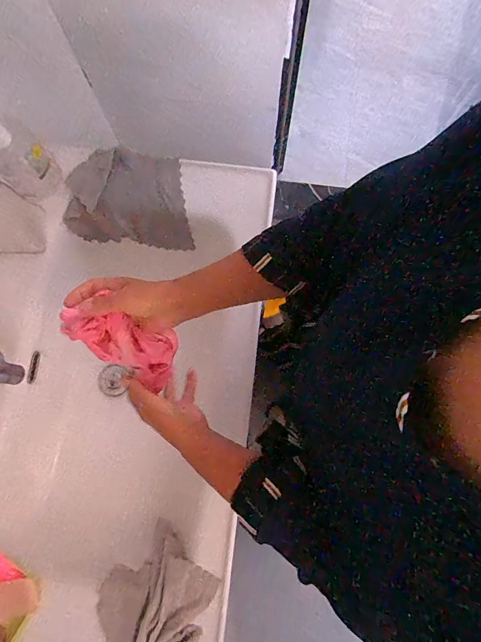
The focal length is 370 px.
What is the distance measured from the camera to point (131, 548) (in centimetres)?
58.0

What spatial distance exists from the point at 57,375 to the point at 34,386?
42 millimetres

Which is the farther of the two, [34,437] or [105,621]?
[34,437]

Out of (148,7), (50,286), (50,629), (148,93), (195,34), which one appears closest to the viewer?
(50,629)

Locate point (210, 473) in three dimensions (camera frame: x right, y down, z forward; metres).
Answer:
(-0.035, 0.176, 0.425)

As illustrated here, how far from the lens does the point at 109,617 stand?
1.683 feet

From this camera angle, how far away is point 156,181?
646 millimetres

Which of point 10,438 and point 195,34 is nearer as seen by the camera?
point 10,438

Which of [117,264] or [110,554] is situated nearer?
[110,554]

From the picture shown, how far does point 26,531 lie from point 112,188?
0.560m

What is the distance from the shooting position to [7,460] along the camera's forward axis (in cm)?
58.5

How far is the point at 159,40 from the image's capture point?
0.854m

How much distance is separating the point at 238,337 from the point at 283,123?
2.933 feet

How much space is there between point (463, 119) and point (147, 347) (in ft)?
1.281

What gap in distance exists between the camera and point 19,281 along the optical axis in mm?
646

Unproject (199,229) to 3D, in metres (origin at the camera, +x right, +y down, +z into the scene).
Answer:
(-0.074, -0.164, 0.664)

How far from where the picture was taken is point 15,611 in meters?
0.502

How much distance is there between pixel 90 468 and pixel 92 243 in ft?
1.339

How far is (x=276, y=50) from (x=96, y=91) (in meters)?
0.474

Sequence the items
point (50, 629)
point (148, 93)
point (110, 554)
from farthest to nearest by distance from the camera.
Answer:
1. point (148, 93)
2. point (110, 554)
3. point (50, 629)

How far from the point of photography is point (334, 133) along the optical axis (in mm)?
1425

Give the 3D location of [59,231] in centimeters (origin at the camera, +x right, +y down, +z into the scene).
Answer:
(-32.6, -16.0, 66.1)

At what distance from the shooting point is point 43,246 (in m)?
0.654
